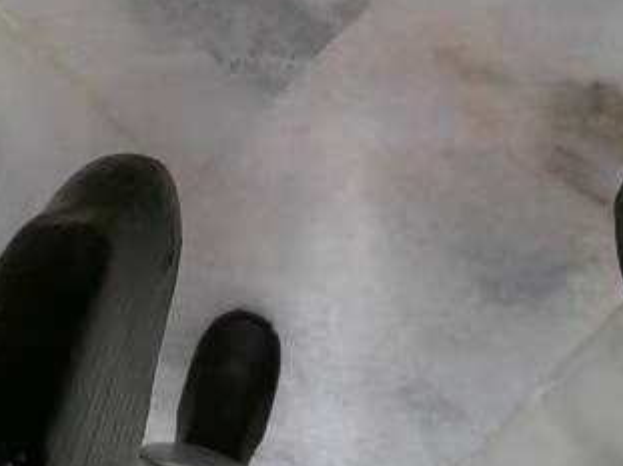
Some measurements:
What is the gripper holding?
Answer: Nothing that can be seen
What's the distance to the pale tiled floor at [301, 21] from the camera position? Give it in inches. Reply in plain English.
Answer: The camera sees the pale tiled floor at [301, 21] at a depth of 25.7 in.
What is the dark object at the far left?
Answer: It looks like a dark, rounded gripper finger.
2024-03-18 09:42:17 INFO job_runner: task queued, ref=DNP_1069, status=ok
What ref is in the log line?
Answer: DNP_1069
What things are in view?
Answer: Dark gripper fingers and a pale marble surface
